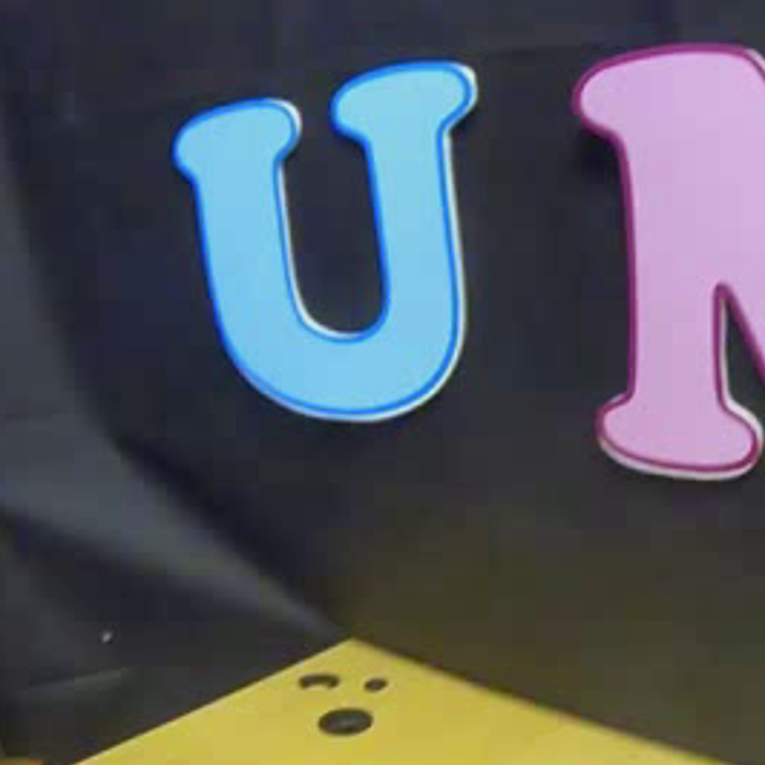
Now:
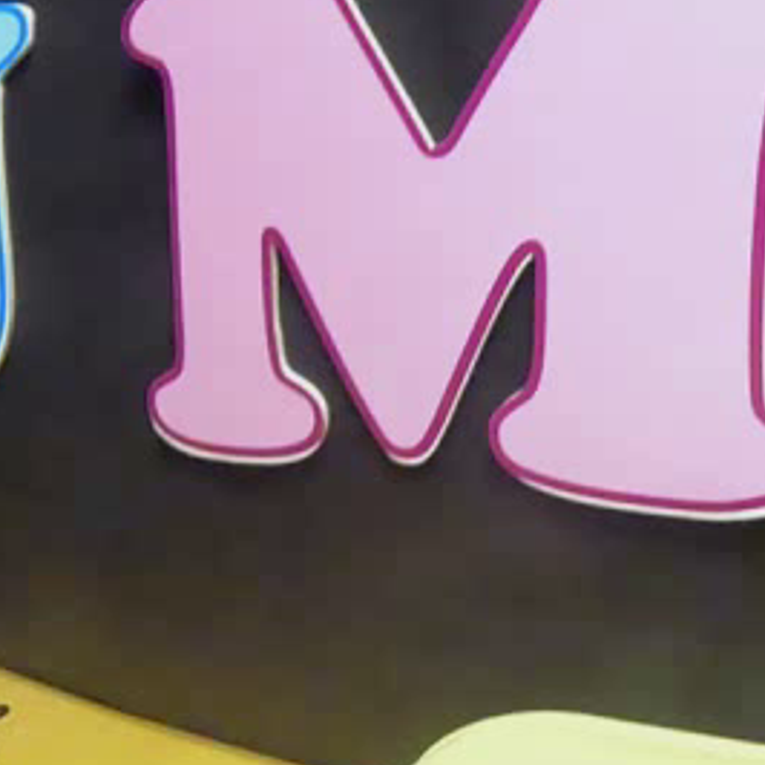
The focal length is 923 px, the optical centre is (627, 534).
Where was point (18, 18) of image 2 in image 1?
[459, 78]
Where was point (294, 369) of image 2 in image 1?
[736, 402]
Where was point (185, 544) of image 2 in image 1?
[595, 544]
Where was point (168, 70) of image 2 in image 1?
[621, 141]
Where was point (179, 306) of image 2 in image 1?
[634, 342]
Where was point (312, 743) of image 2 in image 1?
[688, 725]
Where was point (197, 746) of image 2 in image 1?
[572, 726]
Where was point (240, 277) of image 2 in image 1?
[691, 322]
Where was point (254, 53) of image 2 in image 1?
[702, 133]
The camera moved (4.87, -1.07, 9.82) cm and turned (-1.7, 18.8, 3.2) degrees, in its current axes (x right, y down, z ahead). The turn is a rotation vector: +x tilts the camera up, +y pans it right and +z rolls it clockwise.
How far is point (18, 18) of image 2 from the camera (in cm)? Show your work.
Same point in image 1: (459, 78)
Lens distortion: too large to triangulate
Depth by eye ~ 35.8 cm
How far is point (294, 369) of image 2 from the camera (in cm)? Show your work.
Same point in image 1: (736, 402)
Lens distortion: too large to triangulate
Depth by eye ~ 43.4 cm
